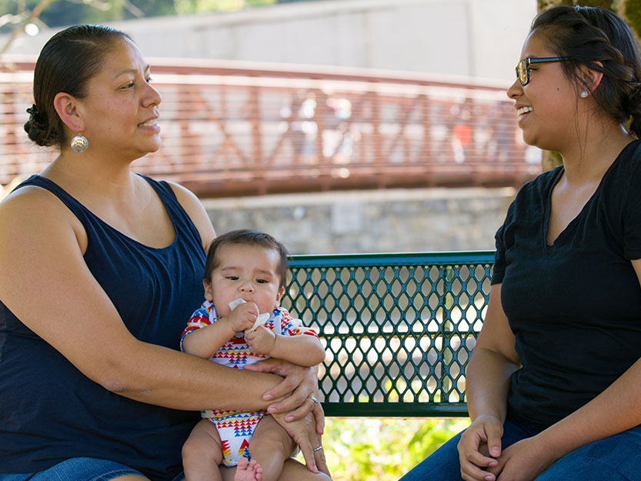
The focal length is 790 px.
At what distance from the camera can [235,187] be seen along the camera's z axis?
14.9 m

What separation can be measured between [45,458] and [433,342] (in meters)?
1.30

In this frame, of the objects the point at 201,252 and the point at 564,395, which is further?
the point at 201,252

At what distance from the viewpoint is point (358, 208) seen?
55.9 feet

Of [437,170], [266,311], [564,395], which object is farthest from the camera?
[437,170]

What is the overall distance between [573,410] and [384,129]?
63.9ft

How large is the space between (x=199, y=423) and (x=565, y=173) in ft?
4.12

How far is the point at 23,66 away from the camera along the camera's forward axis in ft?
44.9

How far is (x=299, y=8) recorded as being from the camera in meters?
23.9

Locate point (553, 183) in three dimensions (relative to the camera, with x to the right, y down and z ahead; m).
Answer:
(0.67, -0.16, 2.22)

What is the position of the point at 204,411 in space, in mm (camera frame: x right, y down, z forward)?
(-334, 492, 2273)

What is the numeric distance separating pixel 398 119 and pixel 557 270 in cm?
1445

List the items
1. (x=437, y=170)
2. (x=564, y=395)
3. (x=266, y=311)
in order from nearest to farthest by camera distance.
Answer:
(x=564, y=395) → (x=266, y=311) → (x=437, y=170)

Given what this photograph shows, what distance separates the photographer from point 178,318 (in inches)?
93.9

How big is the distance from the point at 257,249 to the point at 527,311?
0.80 meters

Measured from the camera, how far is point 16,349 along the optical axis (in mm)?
2136

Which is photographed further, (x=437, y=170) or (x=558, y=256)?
(x=437, y=170)

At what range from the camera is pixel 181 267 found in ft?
7.99

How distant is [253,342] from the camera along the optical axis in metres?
2.20

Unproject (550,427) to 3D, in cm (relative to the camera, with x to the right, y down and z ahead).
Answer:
(57, 46, 192)

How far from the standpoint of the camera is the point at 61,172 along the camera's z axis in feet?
7.61

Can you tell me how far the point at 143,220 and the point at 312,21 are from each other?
22497mm
